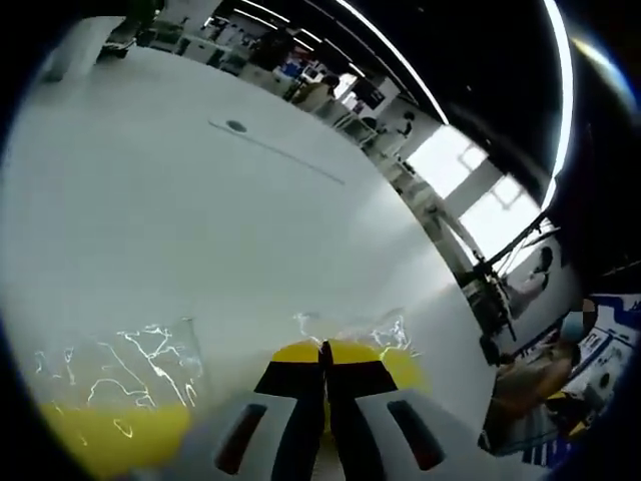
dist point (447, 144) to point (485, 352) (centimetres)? Close to 559.7 centimetres.
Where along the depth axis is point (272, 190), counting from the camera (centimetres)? I'd estimate 24.5 centimetres.
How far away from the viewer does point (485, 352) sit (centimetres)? 38.7 centimetres or so.
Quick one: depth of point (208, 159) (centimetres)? Depth: 20.1 centimetres.
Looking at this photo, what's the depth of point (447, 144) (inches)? Its depth is about 173.2 inches.
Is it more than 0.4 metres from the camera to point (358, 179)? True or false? True.
